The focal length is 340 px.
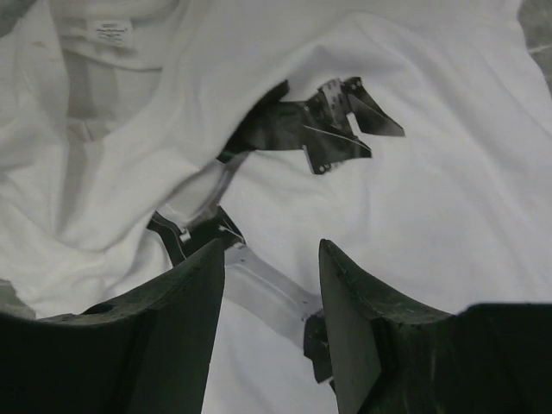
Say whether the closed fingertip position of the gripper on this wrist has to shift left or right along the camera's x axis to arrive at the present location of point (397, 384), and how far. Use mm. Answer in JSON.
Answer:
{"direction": "right", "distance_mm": 24}

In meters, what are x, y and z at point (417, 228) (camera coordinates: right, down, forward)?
(0.104, 0.018, 0.261)

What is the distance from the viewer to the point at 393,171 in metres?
0.258

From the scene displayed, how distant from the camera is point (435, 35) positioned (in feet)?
0.837

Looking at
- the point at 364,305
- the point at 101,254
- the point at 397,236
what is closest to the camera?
the point at 364,305

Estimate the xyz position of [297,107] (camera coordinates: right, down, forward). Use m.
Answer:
(0.011, -0.072, 0.251)

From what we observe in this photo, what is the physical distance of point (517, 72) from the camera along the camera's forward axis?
26.0cm

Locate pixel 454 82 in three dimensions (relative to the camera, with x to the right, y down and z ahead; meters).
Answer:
(0.131, -0.094, 0.258)

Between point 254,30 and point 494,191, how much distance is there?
21.9 cm

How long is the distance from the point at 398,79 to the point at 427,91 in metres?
0.025

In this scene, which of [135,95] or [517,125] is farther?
[517,125]

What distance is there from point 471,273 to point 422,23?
0.196 m

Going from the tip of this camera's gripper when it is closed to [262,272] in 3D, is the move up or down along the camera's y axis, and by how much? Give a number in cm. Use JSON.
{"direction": "down", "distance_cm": 3.2}

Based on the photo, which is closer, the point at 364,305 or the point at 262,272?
the point at 364,305

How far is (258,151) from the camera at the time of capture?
25.0cm

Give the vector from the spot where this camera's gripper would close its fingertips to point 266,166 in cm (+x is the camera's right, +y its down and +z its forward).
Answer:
(-0.7, -4.7, 10.2)

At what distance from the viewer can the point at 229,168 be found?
9.78 inches

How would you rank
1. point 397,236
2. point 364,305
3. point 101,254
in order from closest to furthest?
1. point 364,305
2. point 101,254
3. point 397,236

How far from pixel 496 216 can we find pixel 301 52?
0.195 meters

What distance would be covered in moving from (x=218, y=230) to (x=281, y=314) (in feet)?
0.261

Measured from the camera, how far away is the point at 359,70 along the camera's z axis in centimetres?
25.2

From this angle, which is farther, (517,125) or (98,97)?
(517,125)

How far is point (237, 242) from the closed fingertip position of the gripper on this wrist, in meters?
0.105

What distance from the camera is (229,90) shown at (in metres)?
0.226

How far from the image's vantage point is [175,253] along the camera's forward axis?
247 mm

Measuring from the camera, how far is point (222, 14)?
0.226 m
